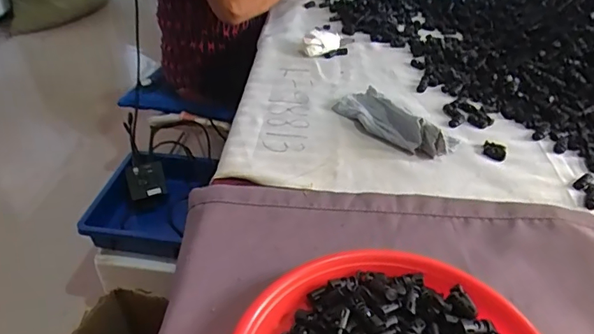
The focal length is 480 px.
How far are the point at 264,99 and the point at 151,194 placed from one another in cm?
37.8

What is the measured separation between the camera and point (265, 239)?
495 millimetres

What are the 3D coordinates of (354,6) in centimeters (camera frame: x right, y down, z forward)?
(12.3, -34.7, 102.7)

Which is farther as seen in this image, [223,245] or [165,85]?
[165,85]

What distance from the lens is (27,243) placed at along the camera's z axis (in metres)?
1.726

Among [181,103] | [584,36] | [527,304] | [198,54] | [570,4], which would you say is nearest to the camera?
[527,304]

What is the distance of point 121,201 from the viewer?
0.997 meters

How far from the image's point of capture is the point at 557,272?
46.4 centimetres

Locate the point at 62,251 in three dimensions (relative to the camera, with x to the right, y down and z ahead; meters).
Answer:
(-0.863, 0.311, 1.753)

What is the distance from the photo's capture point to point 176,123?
3.629 ft

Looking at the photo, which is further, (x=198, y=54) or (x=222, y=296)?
(x=198, y=54)

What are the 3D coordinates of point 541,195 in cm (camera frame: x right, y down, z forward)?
(28.8, 3.3, 56.1)

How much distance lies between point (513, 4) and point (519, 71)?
0.241m

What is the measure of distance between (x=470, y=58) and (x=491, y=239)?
0.407 meters

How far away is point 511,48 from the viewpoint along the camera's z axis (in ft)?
2.680

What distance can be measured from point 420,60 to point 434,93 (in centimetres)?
10.2

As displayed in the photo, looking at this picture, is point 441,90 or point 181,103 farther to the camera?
point 181,103

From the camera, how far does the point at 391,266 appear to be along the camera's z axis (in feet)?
1.459

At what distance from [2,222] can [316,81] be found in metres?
1.472

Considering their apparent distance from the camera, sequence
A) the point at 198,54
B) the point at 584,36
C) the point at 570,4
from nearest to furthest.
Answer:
the point at 584,36 < the point at 570,4 < the point at 198,54

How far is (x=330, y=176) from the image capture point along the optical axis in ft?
1.933

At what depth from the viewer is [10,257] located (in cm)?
171.7

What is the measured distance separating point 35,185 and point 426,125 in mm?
1596
